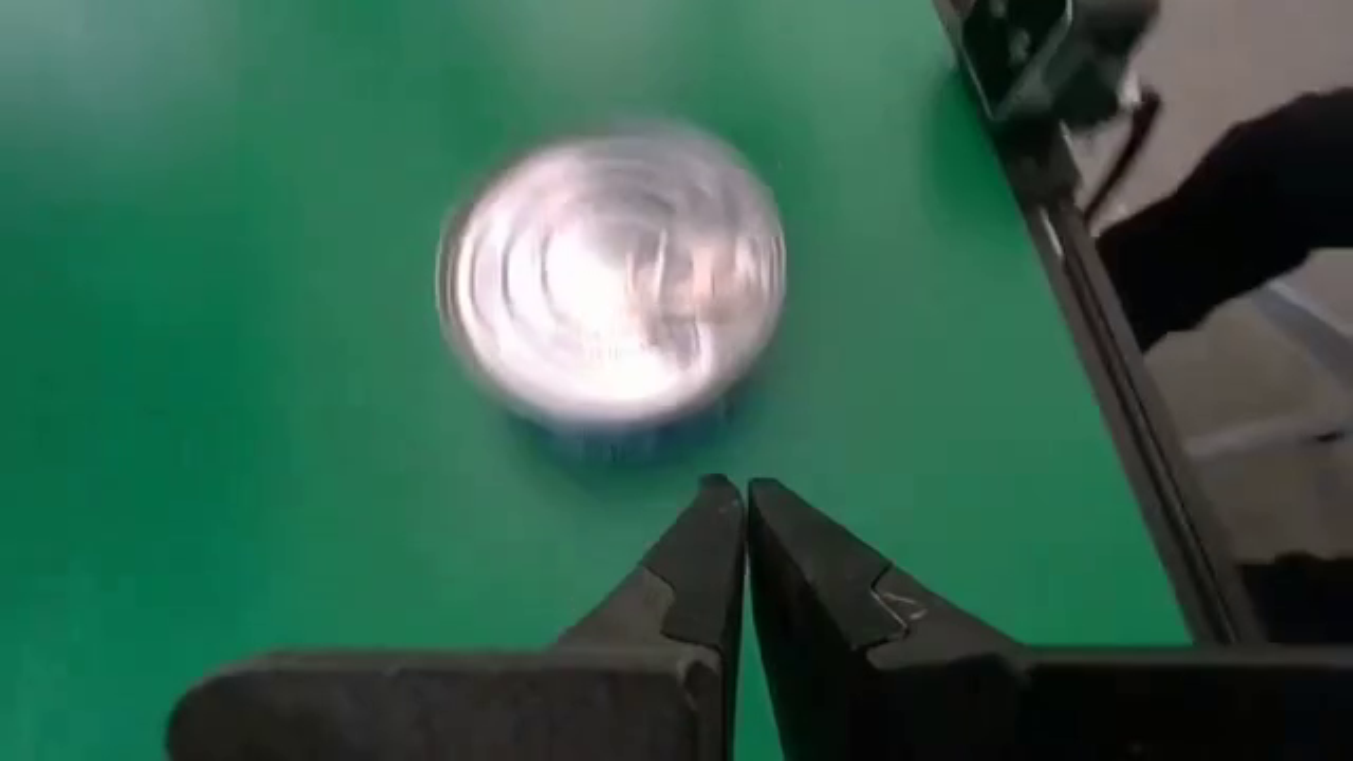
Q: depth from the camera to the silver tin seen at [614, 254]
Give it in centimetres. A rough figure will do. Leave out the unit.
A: 17
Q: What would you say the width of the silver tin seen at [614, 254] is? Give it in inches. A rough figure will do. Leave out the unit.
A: 3
